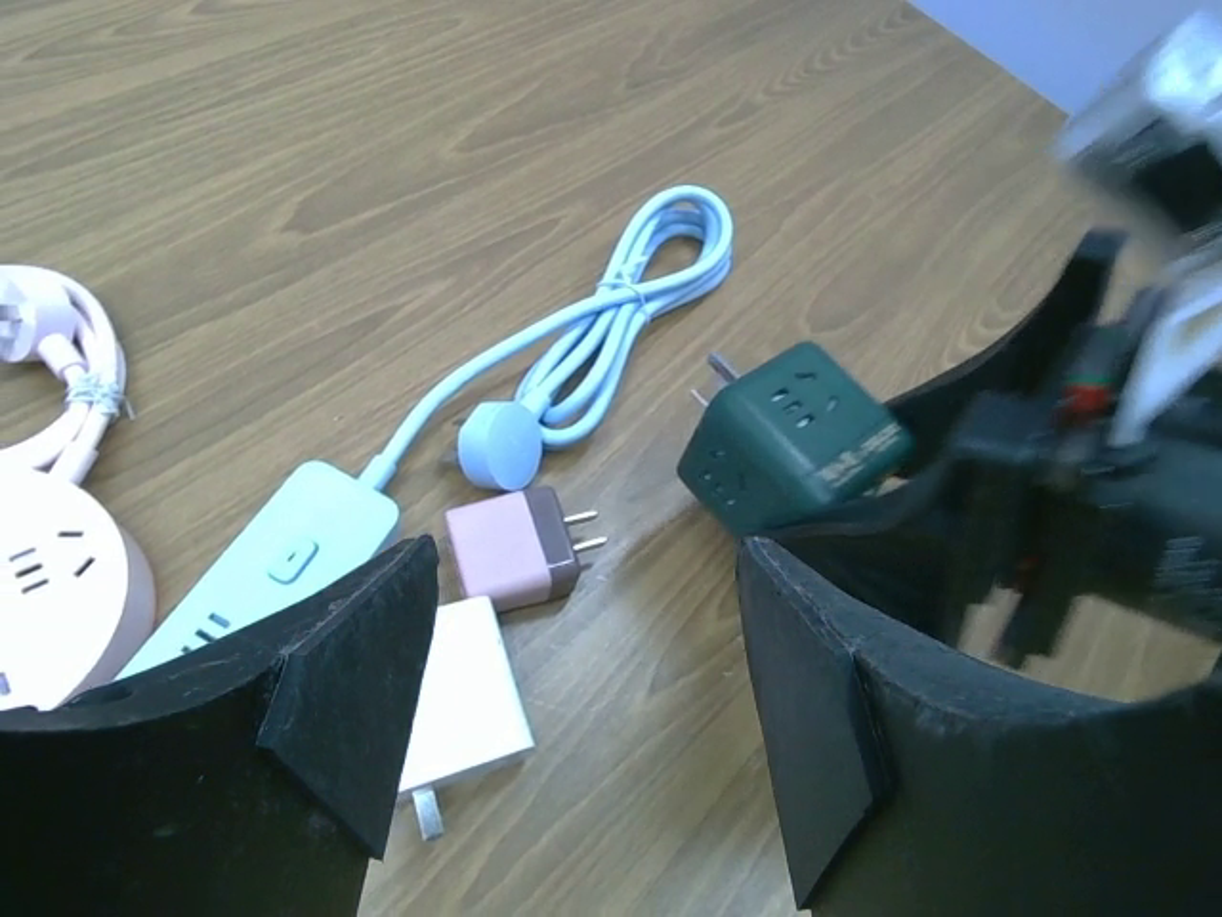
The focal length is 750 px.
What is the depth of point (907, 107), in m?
0.539
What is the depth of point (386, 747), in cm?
11.8
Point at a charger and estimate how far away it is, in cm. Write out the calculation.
Pixel: (791, 440)
Opposite edges: (706, 508), (844, 370)
Apparent span = √((844 - 706)² + (508 - 370)²) = 195 px
Real span ≈ 7.1 cm
Distance from the camera = focal length · real span / apparent span = 750 · 7.1 / 195 = 27.3 cm
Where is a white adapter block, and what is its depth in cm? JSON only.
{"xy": [468, 730], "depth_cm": 24.6}
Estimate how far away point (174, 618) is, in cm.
24.5
